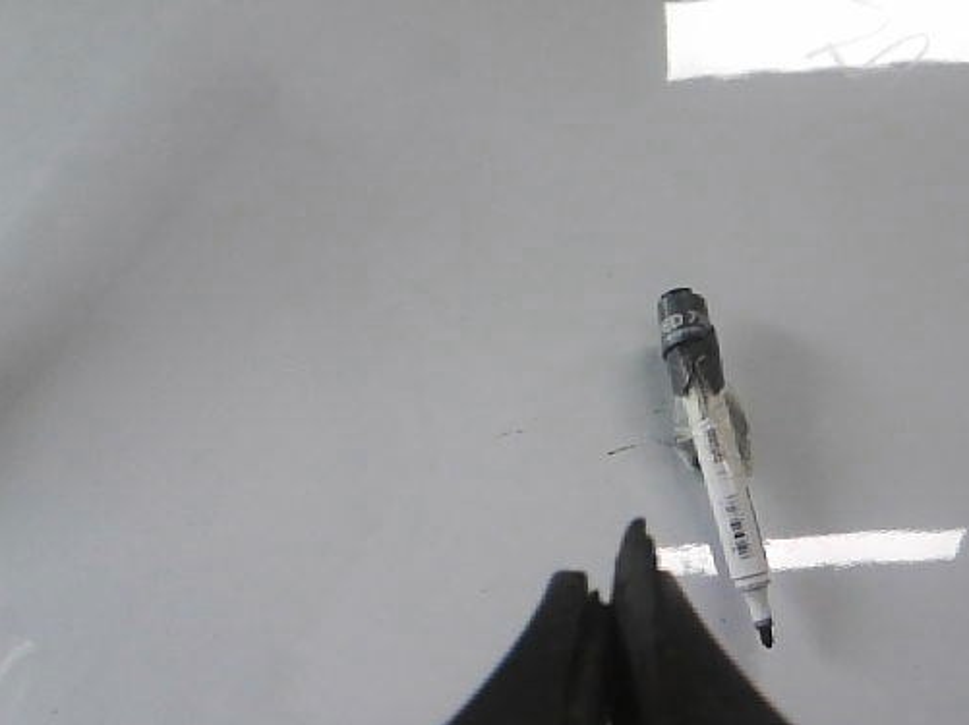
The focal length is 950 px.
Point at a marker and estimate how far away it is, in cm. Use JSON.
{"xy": [689, 339], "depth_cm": 35.7}
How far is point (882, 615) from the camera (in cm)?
36.4
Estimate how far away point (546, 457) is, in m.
0.380
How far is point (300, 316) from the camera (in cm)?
39.3
